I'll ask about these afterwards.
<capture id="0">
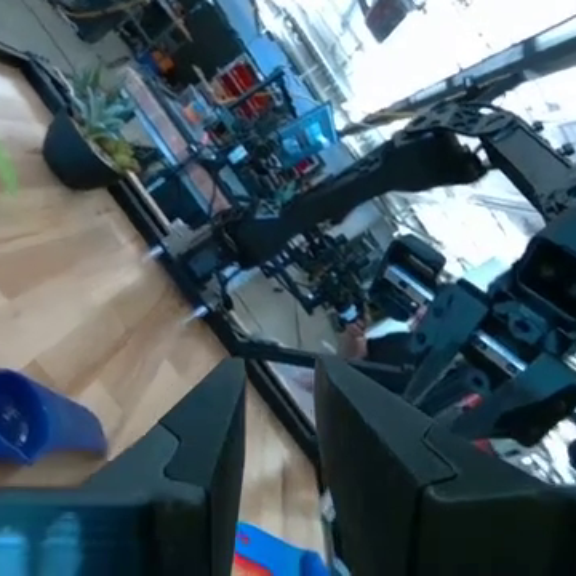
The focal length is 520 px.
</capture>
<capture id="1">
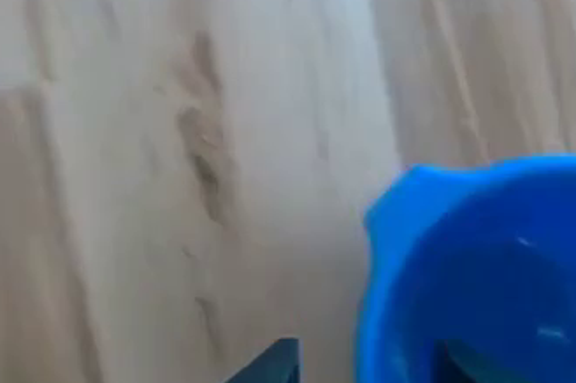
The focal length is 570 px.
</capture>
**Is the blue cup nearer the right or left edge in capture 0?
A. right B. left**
B

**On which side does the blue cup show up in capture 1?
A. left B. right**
B

